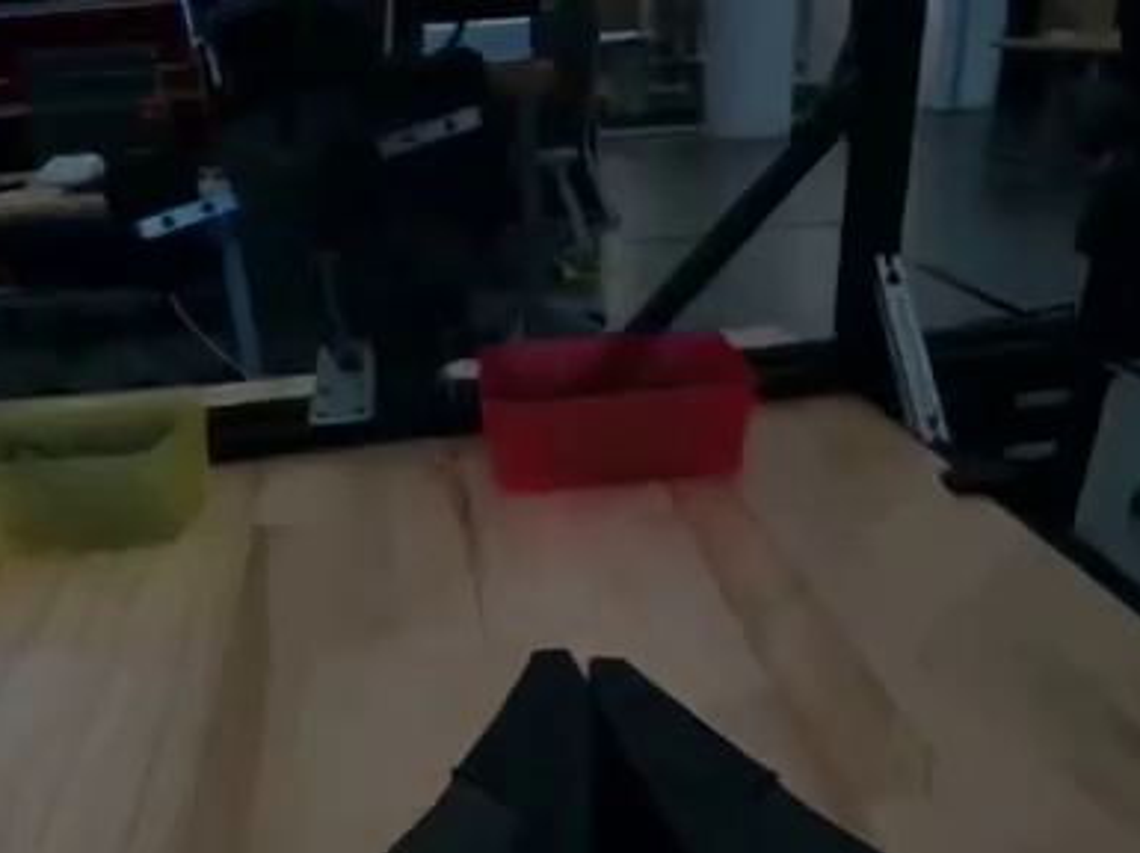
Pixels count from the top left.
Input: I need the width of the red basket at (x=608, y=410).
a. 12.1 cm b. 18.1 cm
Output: b. 18.1 cm
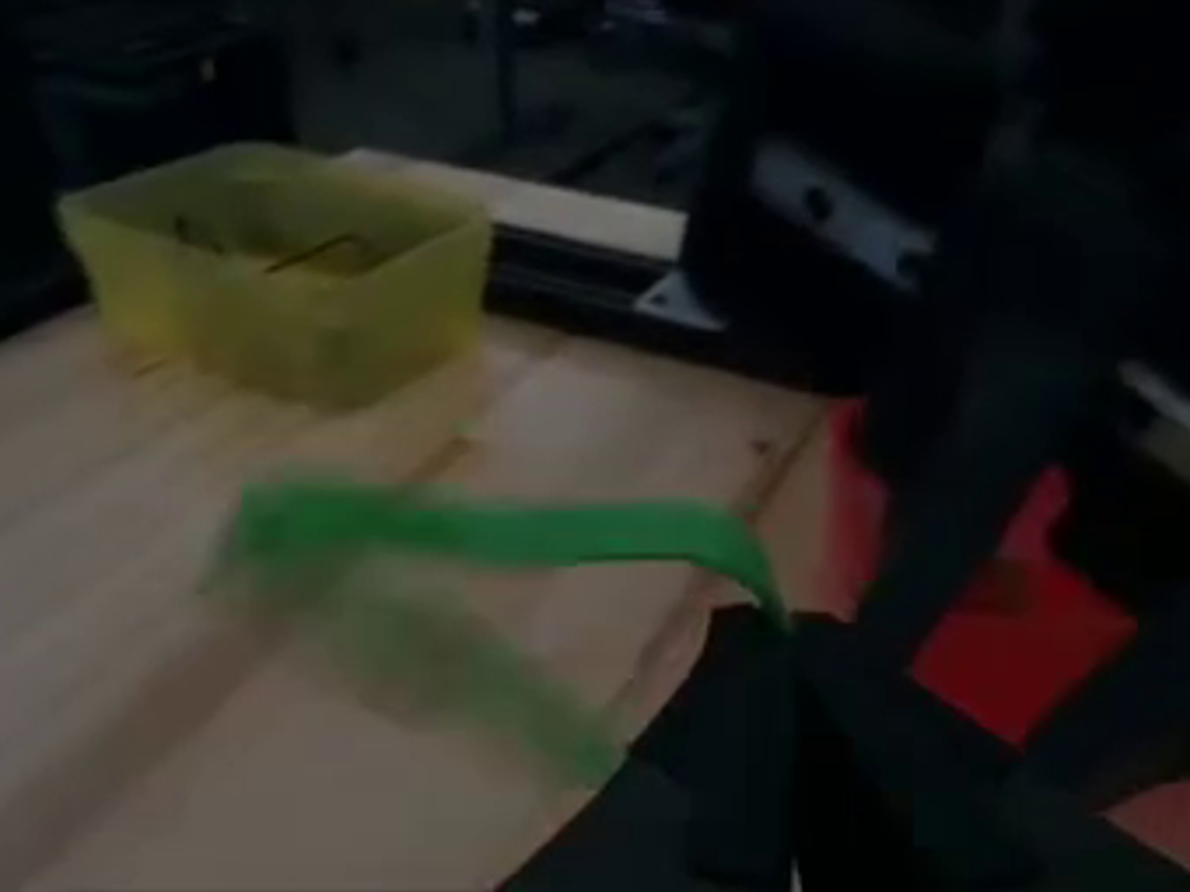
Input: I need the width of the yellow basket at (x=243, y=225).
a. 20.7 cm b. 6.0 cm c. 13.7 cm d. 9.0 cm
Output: a. 20.7 cm
